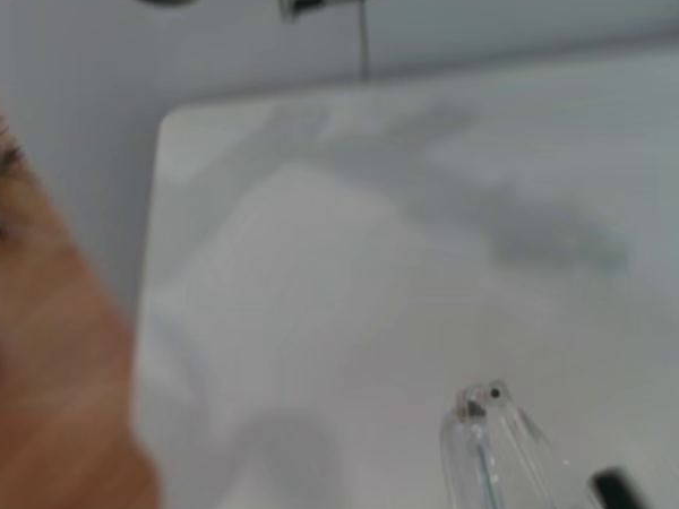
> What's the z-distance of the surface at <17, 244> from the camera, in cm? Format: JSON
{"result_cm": 180.6}
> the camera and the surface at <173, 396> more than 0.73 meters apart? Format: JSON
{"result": false}
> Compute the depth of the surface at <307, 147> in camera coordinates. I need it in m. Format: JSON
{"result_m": 0.667}
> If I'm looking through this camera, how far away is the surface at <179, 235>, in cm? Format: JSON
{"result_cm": 59.6}
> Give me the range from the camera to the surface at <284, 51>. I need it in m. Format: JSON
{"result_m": 0.698}
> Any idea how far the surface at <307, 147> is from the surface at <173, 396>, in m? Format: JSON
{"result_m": 0.288}
